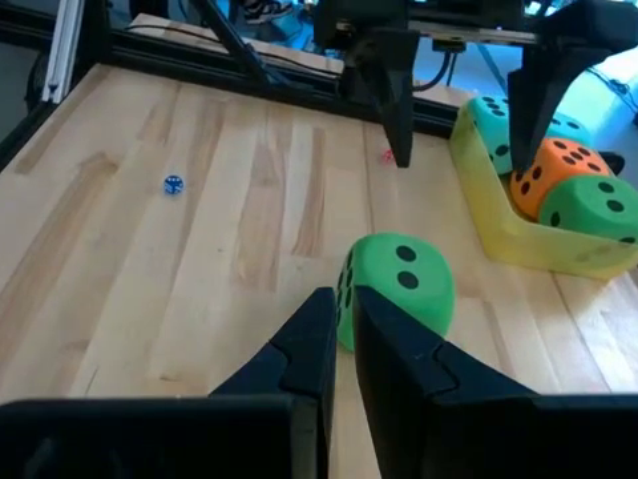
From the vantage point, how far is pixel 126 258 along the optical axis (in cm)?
37.2

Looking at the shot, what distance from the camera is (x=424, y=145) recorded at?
2.033ft

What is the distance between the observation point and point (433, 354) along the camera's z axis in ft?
0.235

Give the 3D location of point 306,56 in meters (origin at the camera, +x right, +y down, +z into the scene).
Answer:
(-0.021, -0.304, 0.715)

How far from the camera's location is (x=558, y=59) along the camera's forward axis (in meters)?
0.254

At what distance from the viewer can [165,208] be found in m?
0.422

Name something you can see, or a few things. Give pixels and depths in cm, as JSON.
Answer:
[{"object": "translucent yellow tray", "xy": [527, 240], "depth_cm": 45.8}]

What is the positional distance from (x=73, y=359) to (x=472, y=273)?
37.7 centimetres

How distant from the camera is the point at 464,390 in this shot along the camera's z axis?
0.061 m

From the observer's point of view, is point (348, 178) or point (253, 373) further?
point (348, 178)

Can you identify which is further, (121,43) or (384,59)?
(121,43)

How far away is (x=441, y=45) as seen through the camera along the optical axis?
0.268 meters

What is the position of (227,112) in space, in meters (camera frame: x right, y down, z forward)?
(-0.119, -0.166, 0.562)

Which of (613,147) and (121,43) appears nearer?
(121,43)

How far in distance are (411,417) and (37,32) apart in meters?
0.688

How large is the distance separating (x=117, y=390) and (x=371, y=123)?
483 millimetres

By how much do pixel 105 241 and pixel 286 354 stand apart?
0.359 m

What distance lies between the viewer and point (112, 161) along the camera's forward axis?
449 millimetres
